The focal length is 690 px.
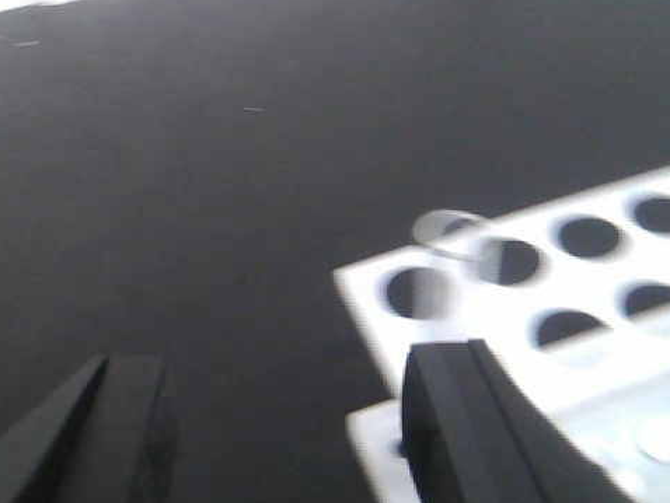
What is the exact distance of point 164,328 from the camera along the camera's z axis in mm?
340

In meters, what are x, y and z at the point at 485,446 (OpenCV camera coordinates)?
(0.019, 0.025, 0.091)

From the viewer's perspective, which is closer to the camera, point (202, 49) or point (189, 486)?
point (189, 486)

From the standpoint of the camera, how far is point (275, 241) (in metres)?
0.38

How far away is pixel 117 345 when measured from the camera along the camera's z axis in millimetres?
334

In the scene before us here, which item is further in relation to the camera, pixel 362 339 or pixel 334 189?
pixel 334 189

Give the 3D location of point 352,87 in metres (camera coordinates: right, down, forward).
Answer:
(0.013, -0.118, 0.495)

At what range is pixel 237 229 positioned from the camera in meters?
0.39

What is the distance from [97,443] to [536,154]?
37.6 cm

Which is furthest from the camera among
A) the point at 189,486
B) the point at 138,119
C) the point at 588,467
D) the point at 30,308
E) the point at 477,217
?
the point at 138,119

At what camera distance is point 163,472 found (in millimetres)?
107

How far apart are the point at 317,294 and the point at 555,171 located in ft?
0.54

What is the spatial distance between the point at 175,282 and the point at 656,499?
0.767 ft

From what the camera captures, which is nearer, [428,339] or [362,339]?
[428,339]

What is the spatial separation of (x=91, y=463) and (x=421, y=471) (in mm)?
48

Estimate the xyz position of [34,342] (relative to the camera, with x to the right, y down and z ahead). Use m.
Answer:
(-0.149, 0.045, 0.339)

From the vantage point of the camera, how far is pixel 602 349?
0.21m

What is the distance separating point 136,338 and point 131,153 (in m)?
0.16

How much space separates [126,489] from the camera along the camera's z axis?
0.08m

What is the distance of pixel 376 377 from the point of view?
0.32 meters

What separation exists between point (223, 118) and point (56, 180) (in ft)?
0.39

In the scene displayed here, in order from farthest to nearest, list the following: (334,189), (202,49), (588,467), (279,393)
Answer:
1. (202,49)
2. (334,189)
3. (279,393)
4. (588,467)

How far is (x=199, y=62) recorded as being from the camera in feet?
1.76
